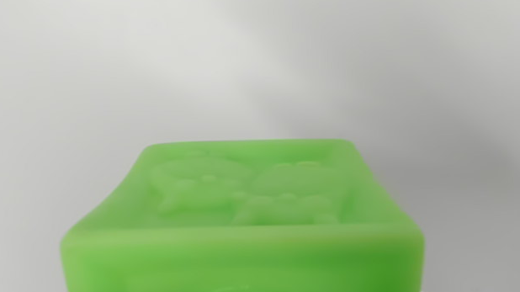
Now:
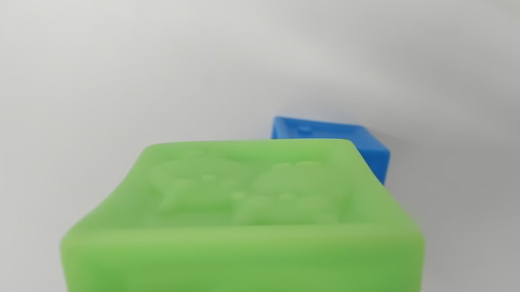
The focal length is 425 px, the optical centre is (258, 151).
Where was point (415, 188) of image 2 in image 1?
out of view
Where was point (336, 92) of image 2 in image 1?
out of view
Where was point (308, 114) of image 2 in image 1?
out of view
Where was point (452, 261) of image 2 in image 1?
out of view
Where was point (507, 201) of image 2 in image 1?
out of view
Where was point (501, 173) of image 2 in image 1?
out of view
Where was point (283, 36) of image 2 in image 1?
out of view
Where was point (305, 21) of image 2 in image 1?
out of view
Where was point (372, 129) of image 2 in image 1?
out of view
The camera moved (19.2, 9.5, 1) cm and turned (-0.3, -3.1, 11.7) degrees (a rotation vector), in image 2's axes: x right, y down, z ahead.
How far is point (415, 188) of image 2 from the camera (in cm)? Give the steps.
Match in image 1: out of view, so can't triangulate
Depth: about 26.4 cm
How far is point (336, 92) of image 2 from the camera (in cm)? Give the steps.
Match in image 1: out of view, so can't triangulate
Depth: about 24.7 cm
